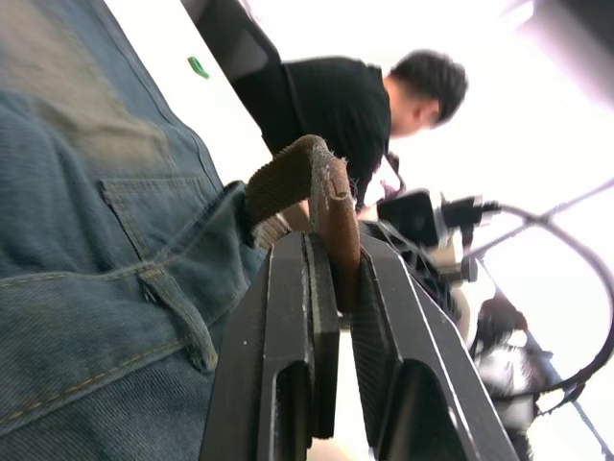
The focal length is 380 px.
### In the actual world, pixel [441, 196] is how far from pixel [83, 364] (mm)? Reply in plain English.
Pixel [441, 196] and pixel [83, 364] are 217 millimeters apart.

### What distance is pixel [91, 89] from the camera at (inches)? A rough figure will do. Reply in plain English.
The camera is separated from pixel [91, 89] by 10 inches.

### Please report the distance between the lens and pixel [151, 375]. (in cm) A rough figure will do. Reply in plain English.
From the viewpoint of this photo, pixel [151, 375] is 14 centimeters away.

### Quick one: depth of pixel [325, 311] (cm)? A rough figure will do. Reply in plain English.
Measured from the camera, pixel [325, 311] is 7 centimeters away.

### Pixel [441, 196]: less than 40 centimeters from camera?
Yes.

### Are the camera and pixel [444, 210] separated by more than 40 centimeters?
No.

